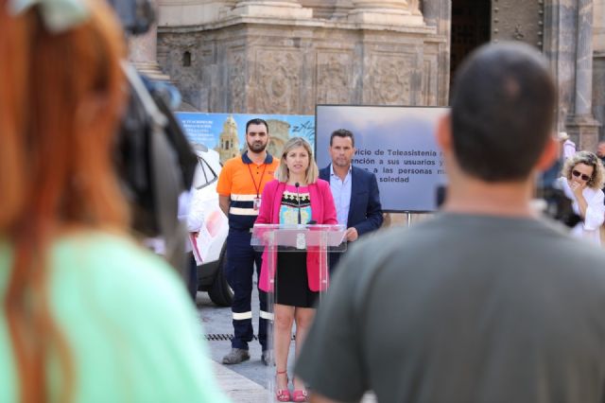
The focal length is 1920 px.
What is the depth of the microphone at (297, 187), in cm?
1318.9
